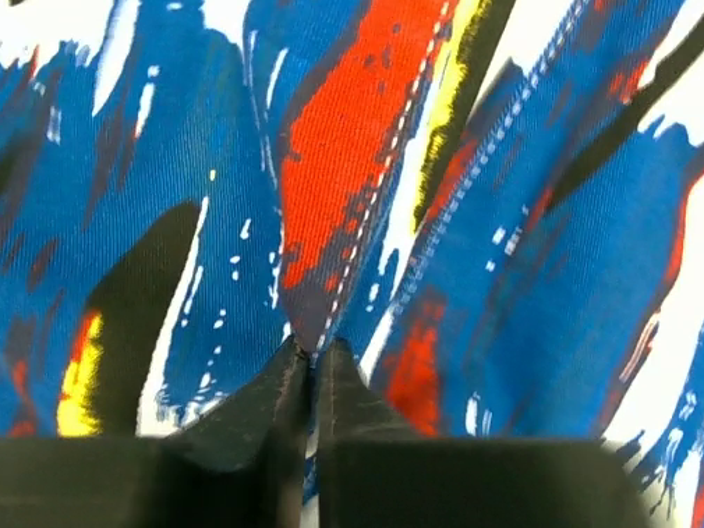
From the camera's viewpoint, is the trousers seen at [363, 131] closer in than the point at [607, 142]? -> Yes
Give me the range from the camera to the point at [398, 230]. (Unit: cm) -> 16.7 cm.
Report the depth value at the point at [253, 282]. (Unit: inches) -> Somewhere near 6.4 in.
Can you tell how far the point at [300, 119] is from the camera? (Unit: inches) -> 6.0 in from the camera.
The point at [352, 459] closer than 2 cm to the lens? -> No
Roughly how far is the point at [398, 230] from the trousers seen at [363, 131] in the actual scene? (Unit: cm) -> About 3.1 cm, straight-line.
